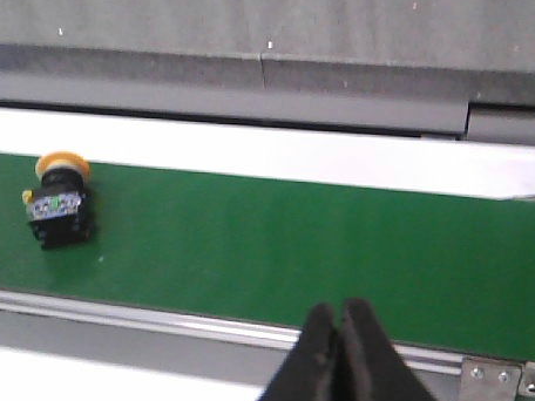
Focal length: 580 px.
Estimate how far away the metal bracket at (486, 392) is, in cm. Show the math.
Real size ≈ 3.3 cm
Endpoints: (460, 388), (515, 397)
Size in pixels = √((515 - 460)² + (397 - 388)²) = 56 px
Depth = focal length · real size / size in pixels = 580 · 3.3 / 56 = 34.2 cm
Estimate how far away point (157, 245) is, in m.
0.425
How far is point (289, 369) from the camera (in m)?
0.086
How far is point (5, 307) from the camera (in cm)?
40.6
